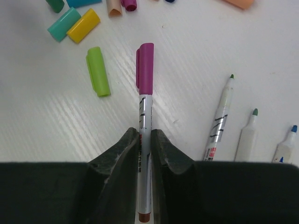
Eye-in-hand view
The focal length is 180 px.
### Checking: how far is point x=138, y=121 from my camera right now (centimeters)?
Around 15.9 cm.

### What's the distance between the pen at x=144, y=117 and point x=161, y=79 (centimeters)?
4.1 cm

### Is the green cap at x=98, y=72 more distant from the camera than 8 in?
no

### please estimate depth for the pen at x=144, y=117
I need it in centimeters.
Its depth is about 14.2 cm.

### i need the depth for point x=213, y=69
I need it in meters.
Point x=213, y=69 sits about 0.165 m away.

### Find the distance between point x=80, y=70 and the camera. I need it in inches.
Close to 6.3 in.

